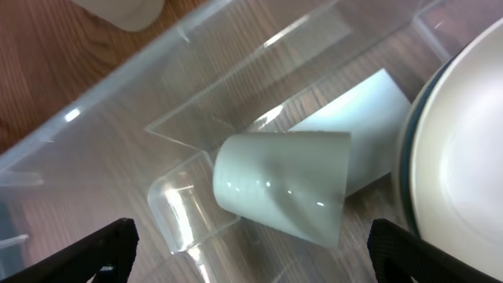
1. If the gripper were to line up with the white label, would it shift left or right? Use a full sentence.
Horizontally, the white label is offset from the gripper to the right.
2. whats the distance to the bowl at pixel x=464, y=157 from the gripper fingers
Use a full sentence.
The distance from the fingertips to the bowl is 170 millimetres.
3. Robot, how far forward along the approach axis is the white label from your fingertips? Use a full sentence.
The forward distance from the fingertips along the gripper's pointing direction to the white label is 128 millimetres.
